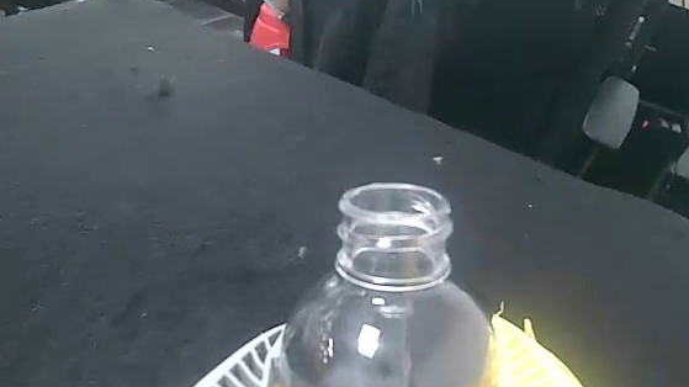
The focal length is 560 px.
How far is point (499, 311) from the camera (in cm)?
29.9
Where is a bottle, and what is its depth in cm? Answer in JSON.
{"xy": [387, 358], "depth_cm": 9.8}
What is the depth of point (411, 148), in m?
0.408
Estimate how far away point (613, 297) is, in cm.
32.9
